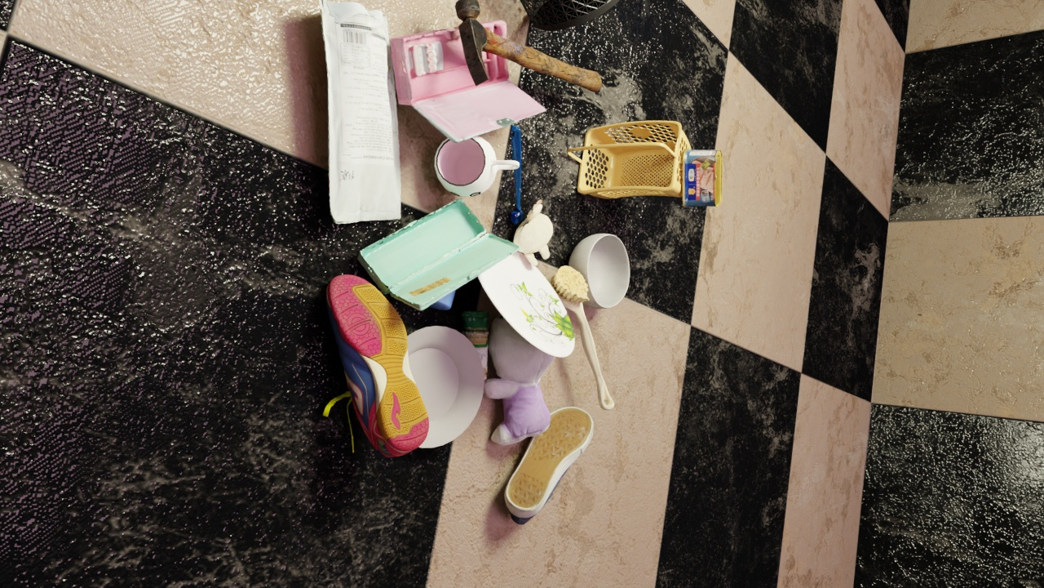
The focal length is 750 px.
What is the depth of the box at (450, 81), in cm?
107.8
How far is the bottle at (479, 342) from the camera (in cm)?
113.3
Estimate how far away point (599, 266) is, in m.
1.305
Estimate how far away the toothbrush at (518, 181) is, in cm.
114.9
